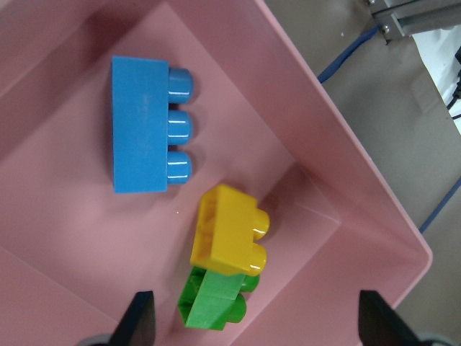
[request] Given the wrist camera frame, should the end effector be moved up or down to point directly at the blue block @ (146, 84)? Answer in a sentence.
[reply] Judging by the wrist camera, the tool tip reaches alignment with the blue block by moving up.
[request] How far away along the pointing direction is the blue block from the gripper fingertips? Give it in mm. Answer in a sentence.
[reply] The along-axis distance from the fingertips to the blue block works out to 81 mm.
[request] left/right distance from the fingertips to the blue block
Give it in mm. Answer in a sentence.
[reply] Compared with the fingertips, the blue block sits off to the side by 72 mm left.
